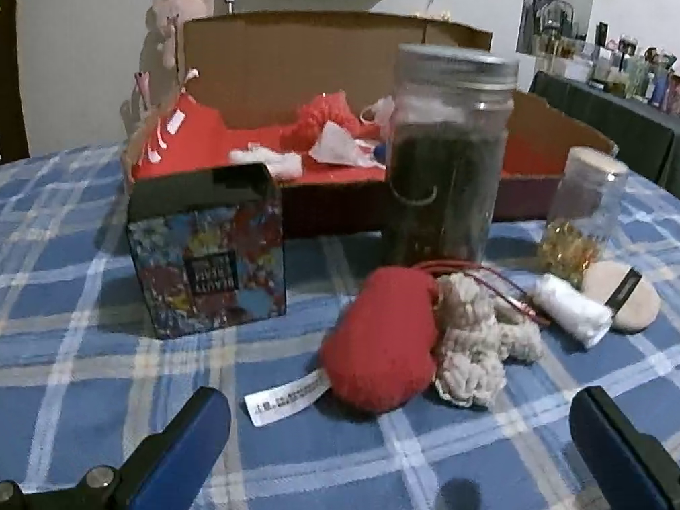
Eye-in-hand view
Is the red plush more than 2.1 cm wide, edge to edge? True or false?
True

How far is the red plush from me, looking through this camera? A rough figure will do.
About 15 cm

